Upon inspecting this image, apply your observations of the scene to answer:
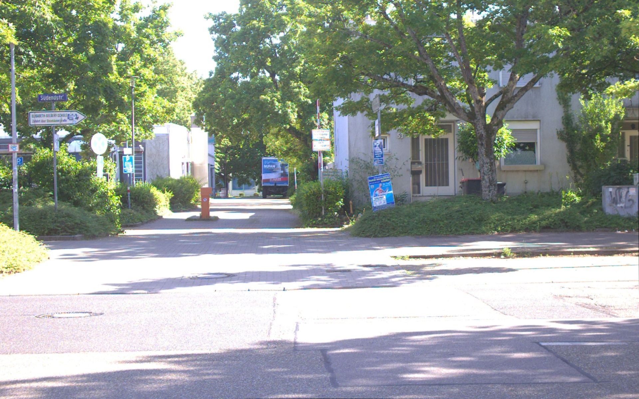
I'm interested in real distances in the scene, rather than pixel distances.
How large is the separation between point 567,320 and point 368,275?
6596 mm

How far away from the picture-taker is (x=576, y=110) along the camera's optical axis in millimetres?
37495

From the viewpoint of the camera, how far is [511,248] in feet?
73.5

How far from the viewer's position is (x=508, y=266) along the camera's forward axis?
19668 mm

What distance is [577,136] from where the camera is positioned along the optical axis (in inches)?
1477

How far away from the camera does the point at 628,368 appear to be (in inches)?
351

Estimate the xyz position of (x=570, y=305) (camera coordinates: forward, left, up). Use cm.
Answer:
(1363, -303, -131)

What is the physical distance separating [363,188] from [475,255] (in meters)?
16.0

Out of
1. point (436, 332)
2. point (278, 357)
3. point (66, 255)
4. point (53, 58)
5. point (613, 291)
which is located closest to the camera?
point (278, 357)

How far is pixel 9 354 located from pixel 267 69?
48.8 metres

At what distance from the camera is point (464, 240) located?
2454 cm

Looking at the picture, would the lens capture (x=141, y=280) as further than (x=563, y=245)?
No

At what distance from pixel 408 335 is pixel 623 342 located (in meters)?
1.98

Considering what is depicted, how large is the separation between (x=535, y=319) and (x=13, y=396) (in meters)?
6.01

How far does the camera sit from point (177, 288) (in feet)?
56.4

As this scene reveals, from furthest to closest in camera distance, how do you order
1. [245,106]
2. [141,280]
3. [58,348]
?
[245,106], [141,280], [58,348]

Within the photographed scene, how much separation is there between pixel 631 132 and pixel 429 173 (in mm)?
6613

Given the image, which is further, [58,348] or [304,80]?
[304,80]

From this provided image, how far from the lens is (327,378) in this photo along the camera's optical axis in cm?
866

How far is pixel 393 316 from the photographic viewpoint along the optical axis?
12569mm

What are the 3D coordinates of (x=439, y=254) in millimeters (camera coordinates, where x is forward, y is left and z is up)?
(21443, -2304, -1100)

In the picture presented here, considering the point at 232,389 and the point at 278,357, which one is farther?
the point at 278,357

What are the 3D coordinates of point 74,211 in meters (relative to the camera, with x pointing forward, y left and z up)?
(26.97, 5.75, -0.38)
